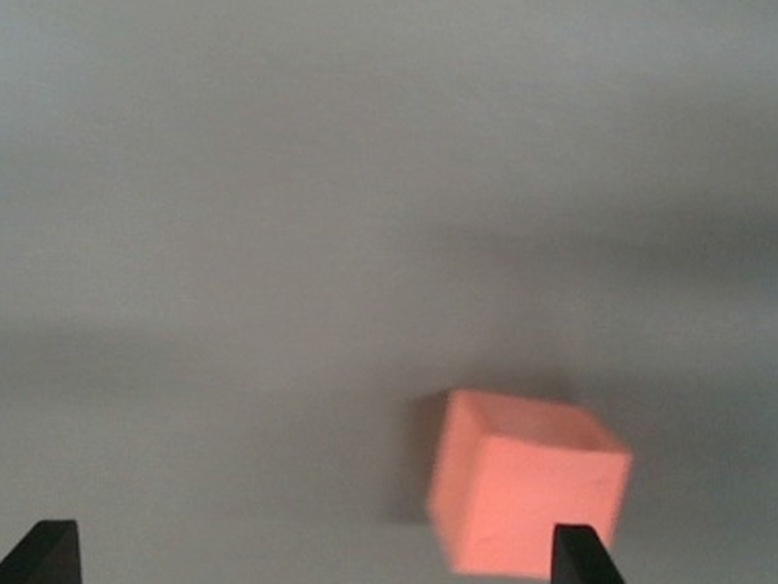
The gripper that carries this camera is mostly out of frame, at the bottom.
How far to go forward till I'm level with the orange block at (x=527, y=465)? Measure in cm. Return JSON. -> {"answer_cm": 15.0}
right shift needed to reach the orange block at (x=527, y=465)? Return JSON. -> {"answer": true}
